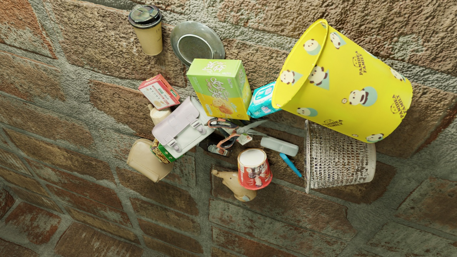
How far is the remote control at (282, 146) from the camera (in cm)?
118.0
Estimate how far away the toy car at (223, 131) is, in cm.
121.0
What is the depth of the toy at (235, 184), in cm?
141.9
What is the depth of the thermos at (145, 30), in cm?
95.1
